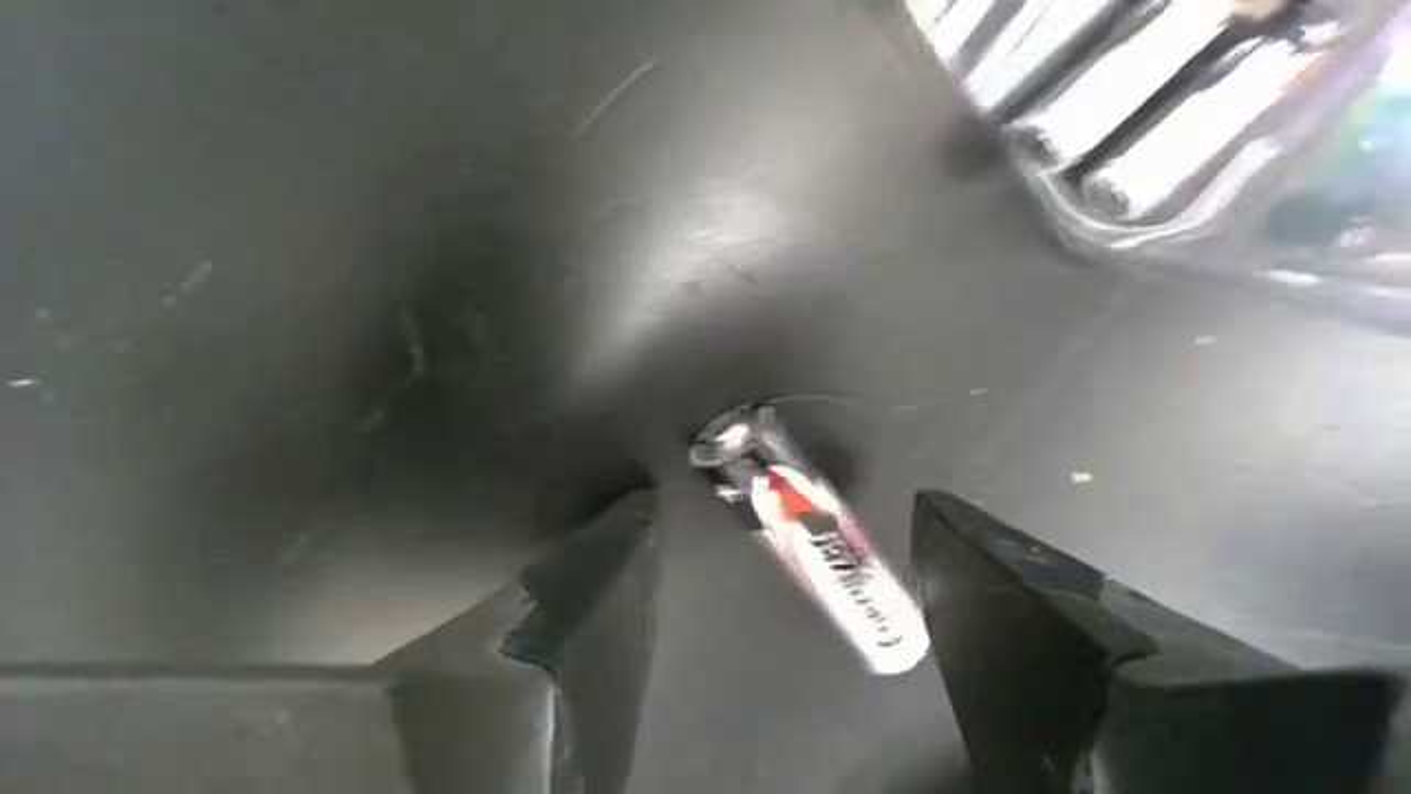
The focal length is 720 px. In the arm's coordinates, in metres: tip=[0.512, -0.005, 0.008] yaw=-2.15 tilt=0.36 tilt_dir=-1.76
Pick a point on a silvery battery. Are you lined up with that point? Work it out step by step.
Silvery battery: at (827, 550)
Spot straight below the gripper: (763, 507)
Offset right in the image ~ 0.011 m
Offset up in the image ~ -0.008 m
Image right, in the arm's axes = (cos(yaw), sin(yaw)) = (cos(-2.15), sin(-2.15)) = (-0.547, -0.837)
Image up, in the arm's axes = (-sin(yaw), cos(yaw)) = (0.837, -0.547)
Move = offset right * image right + offset up * image up = 0.011 * (-0.547, -0.837) + (-0.008) * (0.837, -0.547) = (-0.013, -0.005) m
New position = tip + move = (0.512, -0.005) + (-0.013, -0.005) = (0.499, -0.010) m
Length of the move = sqrt((-0.013)**2 + (-0.005)**2) = 0.014 m
Lined up (within 0.02 m)? 0.014 < 0.02, so yes
